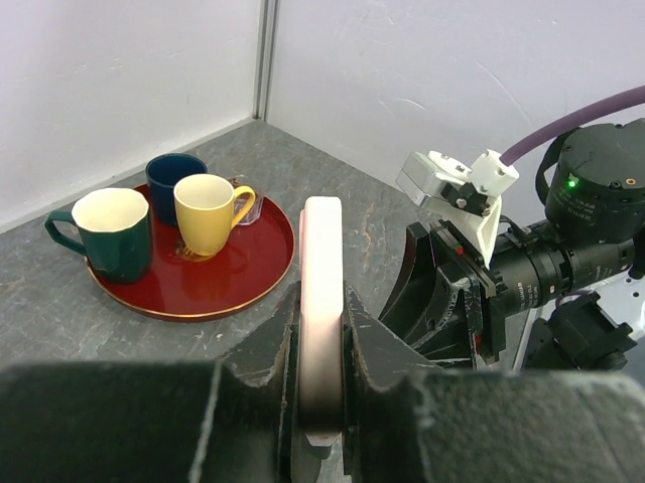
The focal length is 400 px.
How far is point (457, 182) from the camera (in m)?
0.23
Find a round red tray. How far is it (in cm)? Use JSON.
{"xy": [184, 287], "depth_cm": 55.2}
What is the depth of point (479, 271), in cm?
24.8
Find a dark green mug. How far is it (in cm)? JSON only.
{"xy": [111, 216], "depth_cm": 46.9}
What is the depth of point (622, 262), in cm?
27.2
